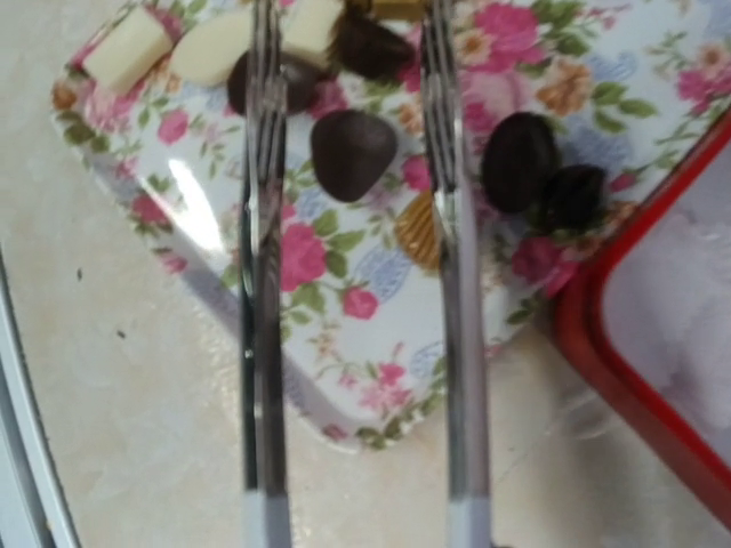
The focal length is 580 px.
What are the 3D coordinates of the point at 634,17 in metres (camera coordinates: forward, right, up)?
(0.213, 0.112, 0.105)

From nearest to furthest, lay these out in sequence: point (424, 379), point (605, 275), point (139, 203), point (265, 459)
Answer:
1. point (265, 459)
2. point (605, 275)
3. point (424, 379)
4. point (139, 203)

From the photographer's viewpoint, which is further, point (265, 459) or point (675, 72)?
point (675, 72)

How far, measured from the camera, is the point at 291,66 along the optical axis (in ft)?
0.686

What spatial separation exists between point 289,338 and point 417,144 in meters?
0.088

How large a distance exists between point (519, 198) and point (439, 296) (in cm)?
4.6

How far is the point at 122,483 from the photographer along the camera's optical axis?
0.223m

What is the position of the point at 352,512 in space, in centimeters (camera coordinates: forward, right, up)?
(20.8, -0.3, -8.9)

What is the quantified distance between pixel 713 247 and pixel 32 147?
29.1 centimetres

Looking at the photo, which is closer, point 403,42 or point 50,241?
point 403,42

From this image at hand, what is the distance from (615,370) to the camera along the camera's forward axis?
0.149 meters

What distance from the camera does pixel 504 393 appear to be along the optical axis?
206 mm

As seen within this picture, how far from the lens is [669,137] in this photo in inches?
7.99

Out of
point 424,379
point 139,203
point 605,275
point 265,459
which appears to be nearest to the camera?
point 265,459

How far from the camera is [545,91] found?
8.42 inches

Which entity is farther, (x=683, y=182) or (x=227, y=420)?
(x=227, y=420)

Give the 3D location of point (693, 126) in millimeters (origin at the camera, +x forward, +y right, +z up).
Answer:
(195, 124, 55)

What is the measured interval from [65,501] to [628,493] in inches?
8.99

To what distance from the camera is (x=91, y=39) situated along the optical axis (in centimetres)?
23.7

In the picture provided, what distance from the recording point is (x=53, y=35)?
0.260m

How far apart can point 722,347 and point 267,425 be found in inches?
6.78

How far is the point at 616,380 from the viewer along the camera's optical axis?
0.154 metres

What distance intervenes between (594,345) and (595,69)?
0.121m
